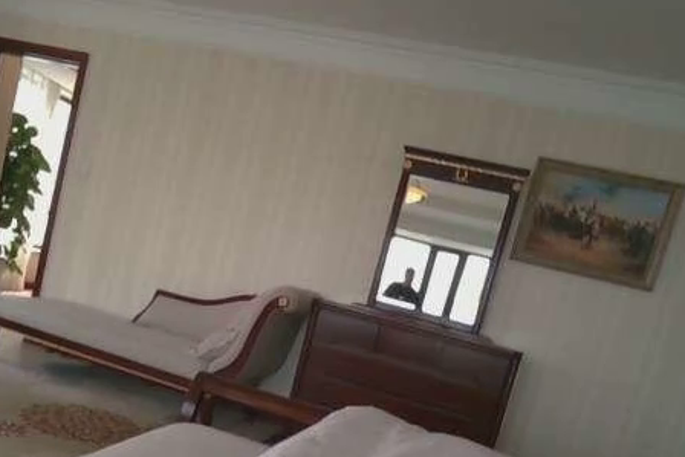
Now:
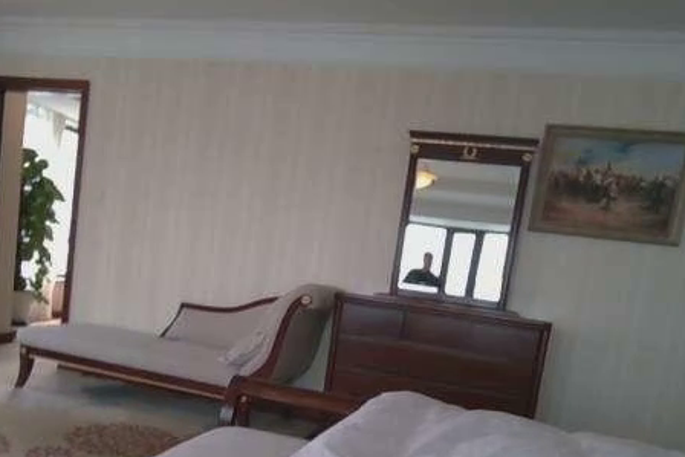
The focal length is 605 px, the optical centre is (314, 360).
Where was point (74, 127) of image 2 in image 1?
[68, 98]
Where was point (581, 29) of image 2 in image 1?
[583, 68]
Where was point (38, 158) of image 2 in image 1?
[28, 124]
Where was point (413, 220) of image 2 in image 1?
[399, 234]
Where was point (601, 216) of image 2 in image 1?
[582, 253]
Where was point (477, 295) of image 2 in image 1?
[453, 317]
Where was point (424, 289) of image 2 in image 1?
[402, 304]
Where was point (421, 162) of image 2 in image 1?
[412, 178]
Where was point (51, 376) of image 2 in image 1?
[14, 349]
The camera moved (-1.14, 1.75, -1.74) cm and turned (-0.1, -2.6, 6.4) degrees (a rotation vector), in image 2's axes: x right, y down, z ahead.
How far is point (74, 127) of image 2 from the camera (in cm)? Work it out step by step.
Same point in image 1: (68, 98)
Lens distortion: small
Without the rotation = (68, 98) rotated by (0.1, 2.6, -6.4) degrees = (72, 129)
Shift in x = 72 - 74 = -2 px, too small to triangulate
Depth ≈ 445.0 cm
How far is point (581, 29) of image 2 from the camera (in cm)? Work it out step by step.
Same point in image 1: (583, 68)
Lens distortion: small
Without the rotation = (583, 68) rotated by (0.1, 2.6, -6.4) degrees = (581, 30)
Shift in y = 30 - 29 = 1 px, too small to triangulate
Depth ≈ 324.1 cm
